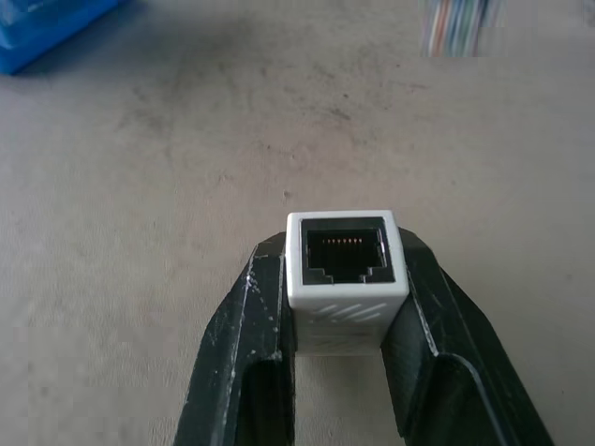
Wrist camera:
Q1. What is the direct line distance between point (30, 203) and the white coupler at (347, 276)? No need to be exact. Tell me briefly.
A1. Measured in 3D, the distance from point (30, 203) to the white coupler at (347, 276) is 10 cm.

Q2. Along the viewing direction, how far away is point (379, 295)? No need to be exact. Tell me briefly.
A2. Point (379, 295) sits 7 cm from the camera.

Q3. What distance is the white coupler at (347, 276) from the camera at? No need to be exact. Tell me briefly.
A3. The white coupler at (347, 276) is at a depth of 7 cm.

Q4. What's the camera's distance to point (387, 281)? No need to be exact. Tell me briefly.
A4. From the lens, point (387, 281) is about 7 cm away.

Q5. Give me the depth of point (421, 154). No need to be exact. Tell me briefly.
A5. The estimated depth of point (421, 154) from the camera is 14 cm.

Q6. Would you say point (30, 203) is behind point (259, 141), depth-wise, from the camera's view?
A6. Nope

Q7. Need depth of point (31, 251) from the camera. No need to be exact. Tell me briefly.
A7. The distance from the camera to point (31, 251) is 10 cm.

